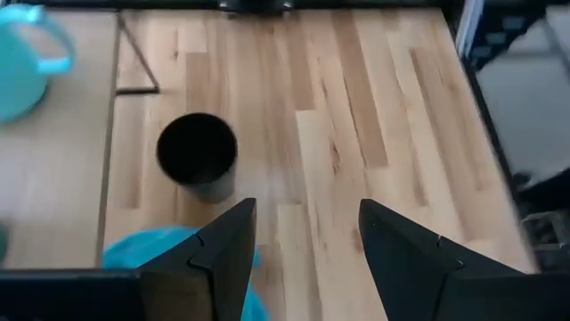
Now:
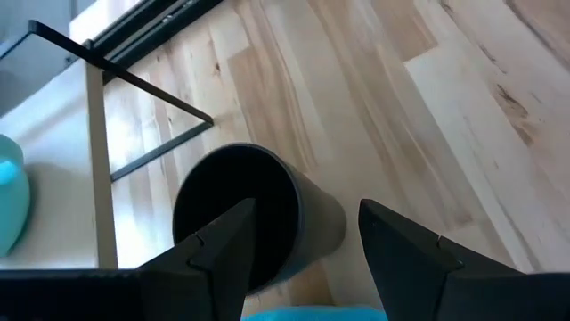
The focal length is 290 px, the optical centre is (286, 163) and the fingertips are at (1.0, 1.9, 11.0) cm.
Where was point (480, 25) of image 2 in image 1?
[335, 109]
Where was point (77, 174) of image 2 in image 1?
[92, 87]
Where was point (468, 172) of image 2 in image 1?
[306, 179]
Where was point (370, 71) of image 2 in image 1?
[277, 109]
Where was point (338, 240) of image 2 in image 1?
[229, 193]
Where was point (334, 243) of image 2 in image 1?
[223, 197]
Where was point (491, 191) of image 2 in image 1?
[313, 192]
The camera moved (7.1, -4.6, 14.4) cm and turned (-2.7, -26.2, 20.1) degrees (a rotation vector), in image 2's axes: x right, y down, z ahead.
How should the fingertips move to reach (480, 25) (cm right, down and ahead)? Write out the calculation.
Match in image 1: (335, 109)
Lens distortion: small, but the parallax is too slight for a reliable depth
Depth ≈ 23.7 cm
Right of the camera ≈ 16.1 cm
Down from the camera ≈ -11.4 cm
From the fingertips = (right, down, depth) - fingertips = (16.1, -11.4, 23.7) - (1.0, 1.9, 11.0) = (15.1, -13.3, 12.7) cm
Is that point where the fingertips would close? no
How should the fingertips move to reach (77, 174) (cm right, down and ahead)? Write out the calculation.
Match in image 1: (92, 87)
Lens distortion: small
Corrected for the turn = (92, 87) rotated by (2.7, 26.2, -20.1) degrees = (231, 126)
Parallax in x = 231 - 77 = 154 px
Pixels from centre = 231 - 286 = -55 px
Depth = (focal length × move right - pixels from centre × move ahead) / parallax = (290 × 7.1 - (-55) × 14.4) / 154 = (2059 - (-792)) / 154 = 2851 / 154 = 18.5 cm
Right of the camera ≈ -13.5 cm
Down from the camera ≈ 0.7 cm
From the fingertips = (right, down, depth) - fingertips = (-13.5, 0.7, 18.5) - (1.0, 1.9, 11.0) = (-14.5, -1.2, 7.5) cm
Is that point where the fingertips would close? no
